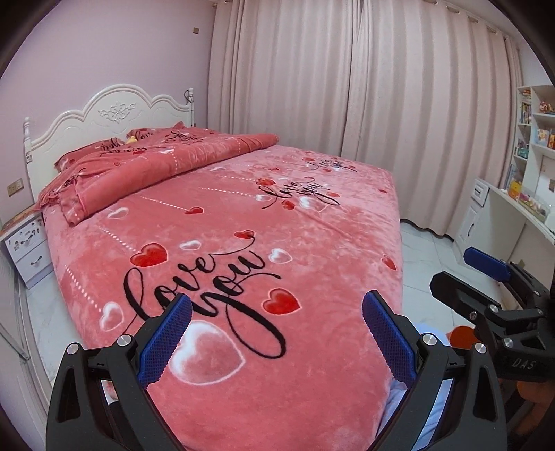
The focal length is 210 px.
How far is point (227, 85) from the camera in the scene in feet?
6.132

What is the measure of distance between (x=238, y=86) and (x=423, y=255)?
7.849 feet

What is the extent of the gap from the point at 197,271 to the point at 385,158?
6.015 feet

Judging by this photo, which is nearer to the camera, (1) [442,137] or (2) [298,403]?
(2) [298,403]

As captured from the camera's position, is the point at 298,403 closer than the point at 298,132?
Yes

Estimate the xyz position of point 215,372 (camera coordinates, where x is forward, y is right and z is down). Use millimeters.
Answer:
(224, -75, 166)

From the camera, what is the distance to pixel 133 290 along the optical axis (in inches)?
12.74

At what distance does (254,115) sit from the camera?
76.64 inches

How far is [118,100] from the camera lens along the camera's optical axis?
3.931 feet

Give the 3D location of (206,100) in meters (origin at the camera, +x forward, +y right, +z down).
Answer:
(2.108, -0.837, -1.693)

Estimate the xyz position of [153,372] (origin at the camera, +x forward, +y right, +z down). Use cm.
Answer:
(6.2, -4.8, 5.3)

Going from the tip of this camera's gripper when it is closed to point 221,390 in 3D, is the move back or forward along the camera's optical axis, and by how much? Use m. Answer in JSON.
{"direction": "forward", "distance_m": 0.072}

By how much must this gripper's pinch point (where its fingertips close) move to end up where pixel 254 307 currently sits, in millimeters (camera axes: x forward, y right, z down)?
(198, -34, 74)

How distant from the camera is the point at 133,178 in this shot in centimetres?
70.1

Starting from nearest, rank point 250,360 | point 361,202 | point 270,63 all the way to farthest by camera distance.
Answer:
point 250,360, point 361,202, point 270,63

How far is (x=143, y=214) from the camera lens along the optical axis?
1.907 feet

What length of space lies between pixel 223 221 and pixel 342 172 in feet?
2.712

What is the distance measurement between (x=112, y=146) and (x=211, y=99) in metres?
1.303

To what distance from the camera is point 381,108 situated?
1.408 metres

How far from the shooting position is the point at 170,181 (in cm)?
86.1

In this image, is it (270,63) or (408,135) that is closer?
(408,135)

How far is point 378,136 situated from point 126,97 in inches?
90.47

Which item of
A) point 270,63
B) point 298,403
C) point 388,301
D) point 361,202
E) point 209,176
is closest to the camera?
point 298,403

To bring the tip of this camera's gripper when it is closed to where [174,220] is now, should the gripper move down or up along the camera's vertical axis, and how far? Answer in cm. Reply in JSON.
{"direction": "up", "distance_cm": 8.6}

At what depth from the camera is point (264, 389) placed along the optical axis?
210 mm

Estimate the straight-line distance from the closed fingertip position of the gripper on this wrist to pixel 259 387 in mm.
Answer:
165

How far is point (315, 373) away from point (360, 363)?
6.9cm
